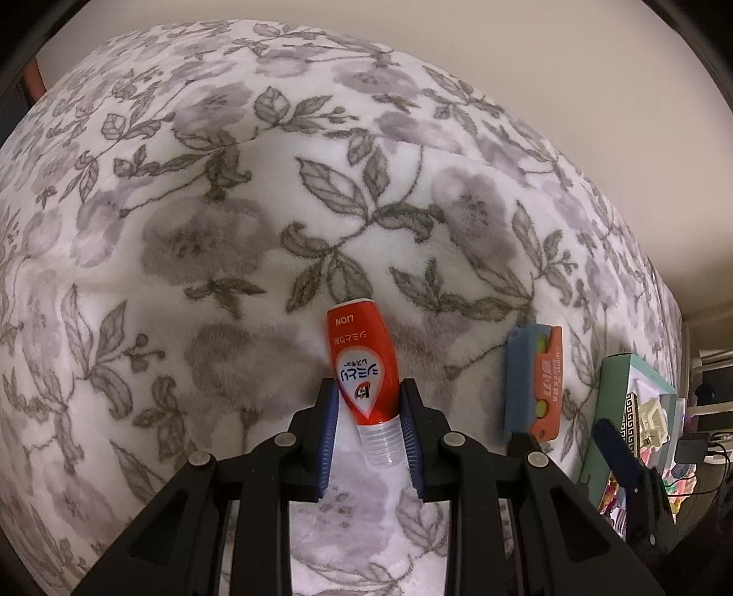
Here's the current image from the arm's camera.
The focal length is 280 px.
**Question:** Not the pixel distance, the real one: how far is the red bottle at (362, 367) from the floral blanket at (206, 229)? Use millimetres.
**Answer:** 104

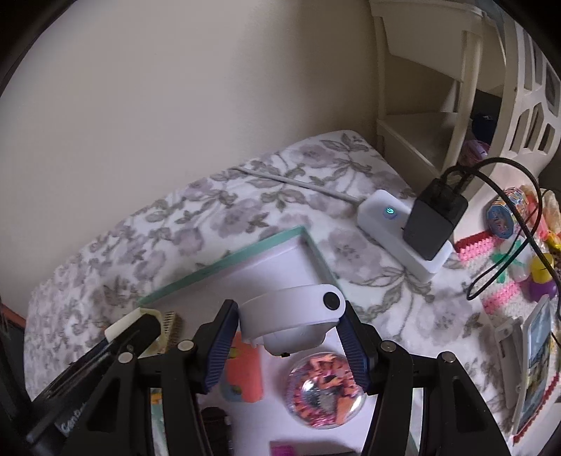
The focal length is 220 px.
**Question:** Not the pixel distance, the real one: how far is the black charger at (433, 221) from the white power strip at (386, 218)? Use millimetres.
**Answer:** 74

